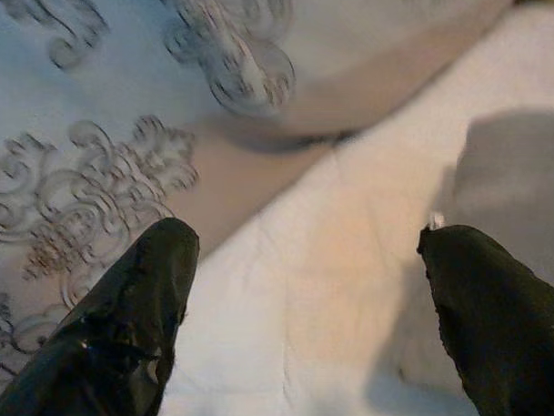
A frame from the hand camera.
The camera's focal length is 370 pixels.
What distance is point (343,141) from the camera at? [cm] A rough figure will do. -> 43
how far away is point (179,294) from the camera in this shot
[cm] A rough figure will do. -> 8
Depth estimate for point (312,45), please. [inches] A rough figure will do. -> 14
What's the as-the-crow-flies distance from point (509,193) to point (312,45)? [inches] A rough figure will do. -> 9
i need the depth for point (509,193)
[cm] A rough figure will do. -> 25
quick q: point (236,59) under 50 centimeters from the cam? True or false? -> True.
